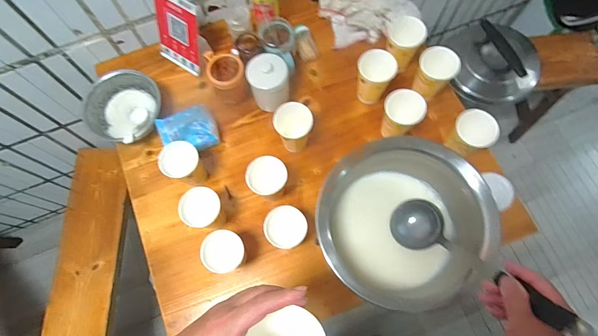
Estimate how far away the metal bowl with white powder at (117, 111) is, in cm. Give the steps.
Edge pixels: (82, 106), (161, 106)
Actual size: about 18.8 cm
Size in pixels = 161 - 82 = 79 px
Focal length: about 320 px
Distance = focal length * actual size / size in pixels = 320 * 18.8 / 79 = 76.2 cm
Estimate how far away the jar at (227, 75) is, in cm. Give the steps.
Edge pixels: (228, 52), (228, 104)
Actual size: about 12.3 cm
Size in pixels = 104 - 52 = 52 px
Distance = focal length * actual size / size in pixels = 320 * 12.3 / 52 = 75.7 cm
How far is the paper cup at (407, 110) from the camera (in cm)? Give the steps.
Edge pixels: (403, 88), (403, 135)
Actual size: about 9.9 cm
Size in pixels = 135 - 88 = 47 px
Distance = focal length * actual size / size in pixels = 320 * 9.9 / 47 = 67.4 cm
